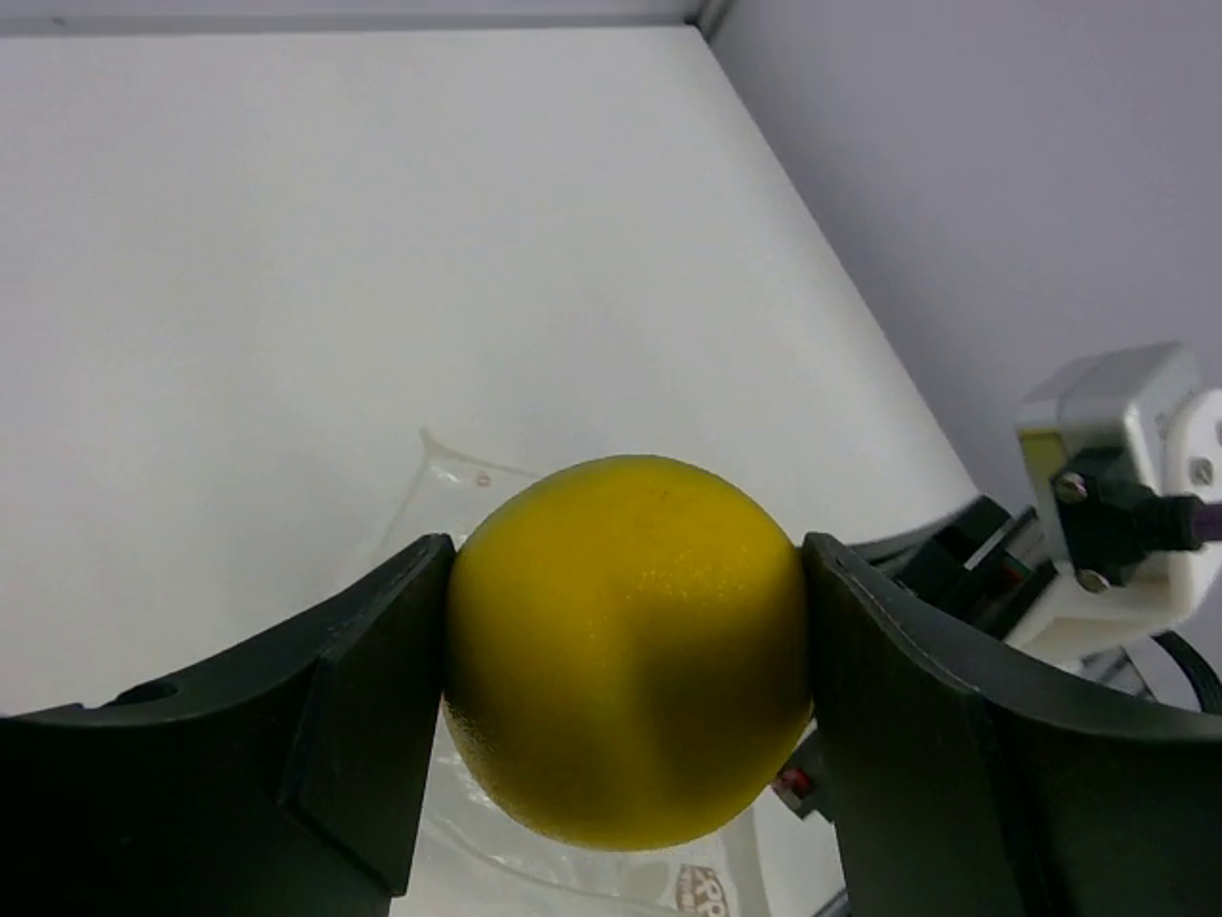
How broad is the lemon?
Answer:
~6.1 centimetres.
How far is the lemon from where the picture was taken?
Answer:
~11.8 centimetres.
